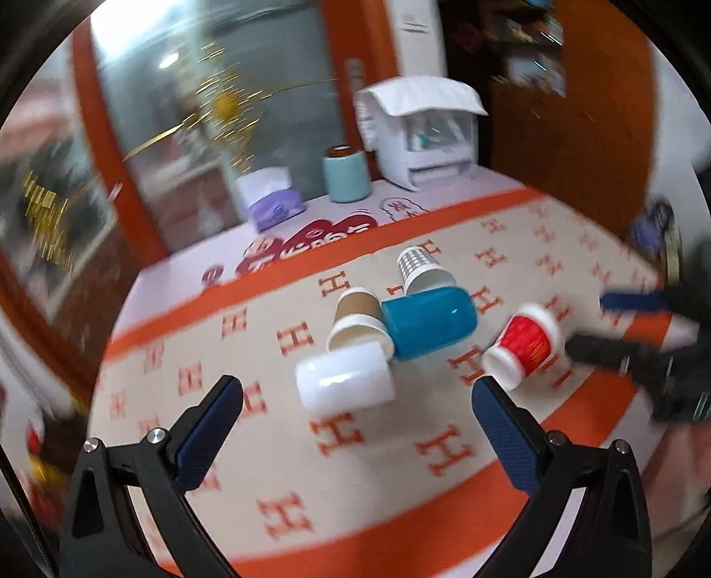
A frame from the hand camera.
> Roughly where is the white frosted cup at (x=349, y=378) relative to the camera, in millimetres? Use x right, y down, z forward for the axes and give x, y, z.
(-4, 71, 249)
